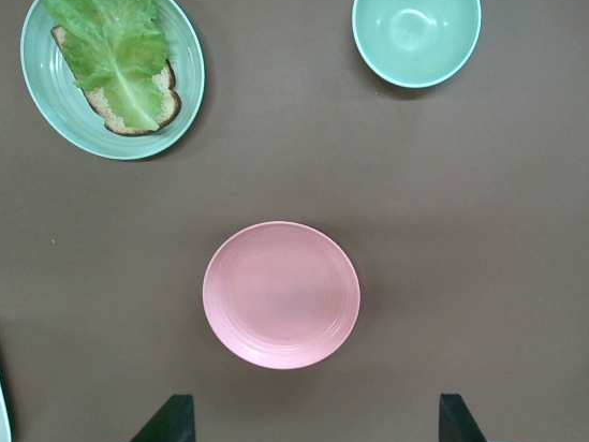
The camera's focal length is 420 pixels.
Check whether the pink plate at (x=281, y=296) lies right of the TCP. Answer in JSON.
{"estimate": false}

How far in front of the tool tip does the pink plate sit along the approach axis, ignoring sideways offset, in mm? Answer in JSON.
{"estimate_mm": 381}

